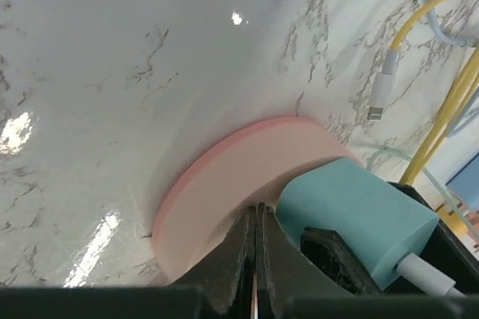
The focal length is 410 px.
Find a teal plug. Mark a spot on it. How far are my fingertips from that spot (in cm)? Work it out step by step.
Where the fingertips would meet: pixel (254, 214), depth ≈ 14.9 cm
Teal plug: pixel (340, 197), depth ≈ 14.0 cm
Forward = object depth − fingertip depth = 14.0 − 14.9 = -0.9 cm
Right of the fingertips ≈ 2.9 cm
Down from the fingertips ≈ -0.7 cm
Distance = √(forward² + right² + down²) = √((-0.9)² + 2.9² + (-0.7)²) = 3.1 cm
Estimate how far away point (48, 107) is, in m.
0.115
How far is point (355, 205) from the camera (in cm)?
13.7
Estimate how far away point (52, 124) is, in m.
0.119
